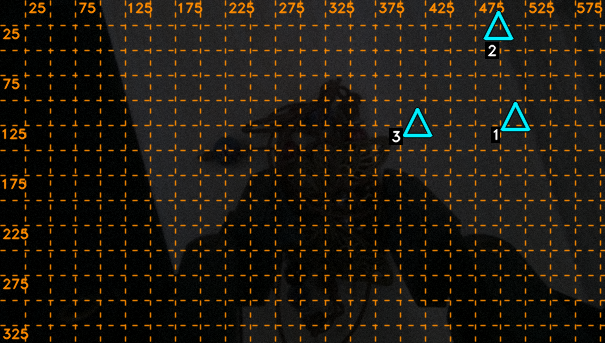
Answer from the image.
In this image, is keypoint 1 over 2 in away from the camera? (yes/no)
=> Yes.
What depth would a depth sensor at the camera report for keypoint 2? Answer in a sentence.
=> That's 4.4 in.
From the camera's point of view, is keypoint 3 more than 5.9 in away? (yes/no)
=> No.
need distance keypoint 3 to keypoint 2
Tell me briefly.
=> Around 1.9 in.
